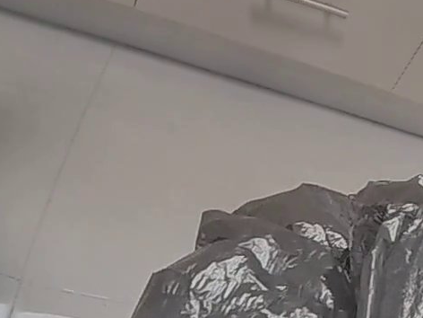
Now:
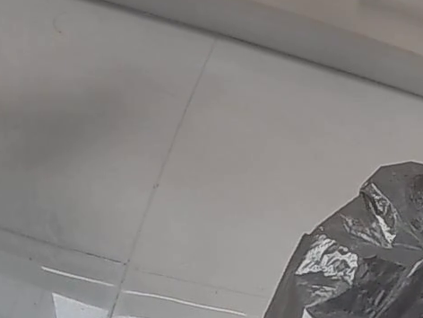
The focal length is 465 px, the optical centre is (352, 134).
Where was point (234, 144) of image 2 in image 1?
[126, 157]
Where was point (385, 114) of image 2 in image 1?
[280, 123]
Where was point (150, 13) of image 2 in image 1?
[49, 21]
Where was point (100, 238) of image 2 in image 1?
out of view
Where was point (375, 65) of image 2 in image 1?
[270, 74]
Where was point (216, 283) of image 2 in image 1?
[105, 296]
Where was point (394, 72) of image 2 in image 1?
[290, 81]
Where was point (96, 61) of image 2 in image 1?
out of view
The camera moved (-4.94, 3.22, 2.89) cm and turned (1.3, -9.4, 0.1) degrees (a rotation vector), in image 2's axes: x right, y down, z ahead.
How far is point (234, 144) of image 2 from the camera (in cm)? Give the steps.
Match in image 1: (126, 157)
Lens distortion: too large to triangulate
Estimated depth ≈ 60.9 cm
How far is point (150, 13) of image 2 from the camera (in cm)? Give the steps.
Match in image 1: (49, 21)
Lens distortion: too large to triangulate
Estimated depth ≈ 74.6 cm
